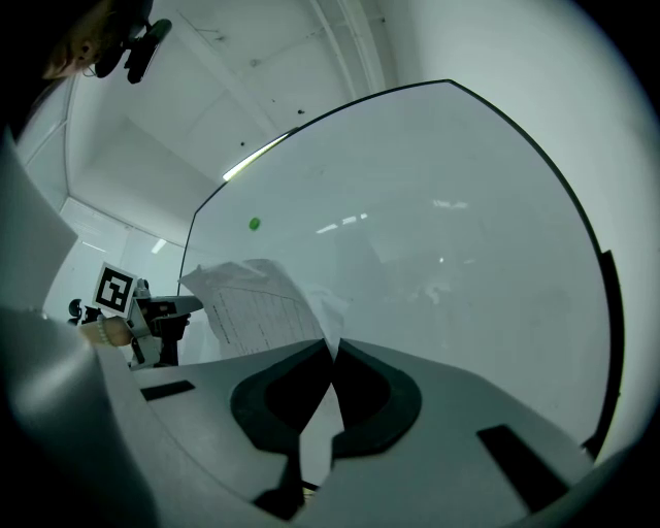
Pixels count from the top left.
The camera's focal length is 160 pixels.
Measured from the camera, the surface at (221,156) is 2031 mm away.
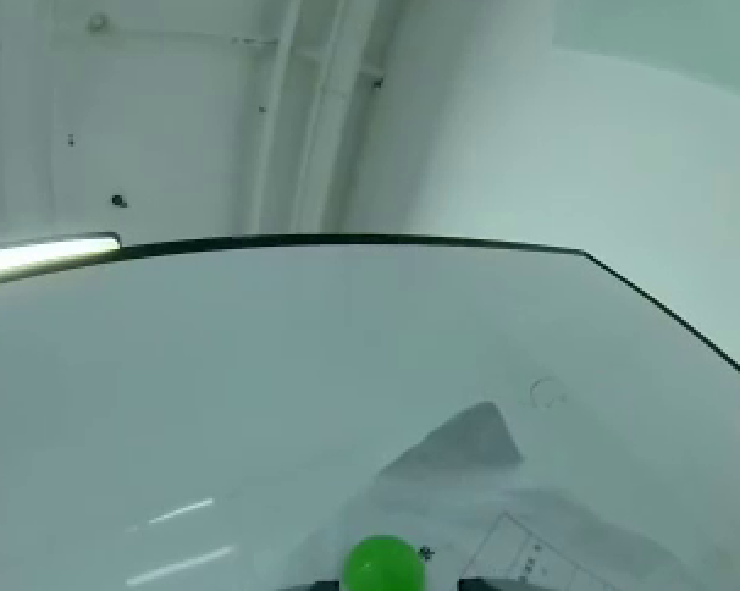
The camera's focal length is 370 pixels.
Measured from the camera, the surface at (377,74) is 2148 mm away.
